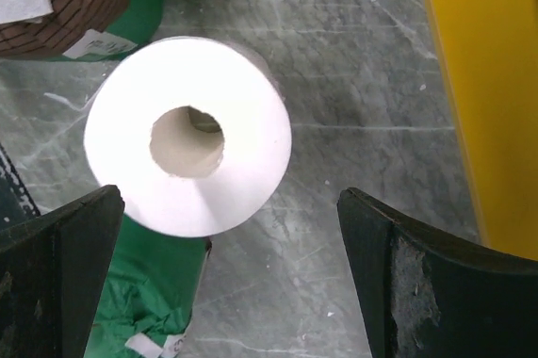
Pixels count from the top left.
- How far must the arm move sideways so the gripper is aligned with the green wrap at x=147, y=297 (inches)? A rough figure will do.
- Roughly 2 in to the left.
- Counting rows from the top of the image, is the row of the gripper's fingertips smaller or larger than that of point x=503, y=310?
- The row number is smaller for the gripper's fingertips.
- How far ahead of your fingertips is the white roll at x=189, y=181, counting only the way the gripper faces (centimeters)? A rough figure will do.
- About 3 cm, forward only.
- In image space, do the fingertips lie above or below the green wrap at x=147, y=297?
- In the shot, the fingertips are above the green wrap at x=147, y=297.
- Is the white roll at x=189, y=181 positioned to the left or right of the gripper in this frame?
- I'm going with left.
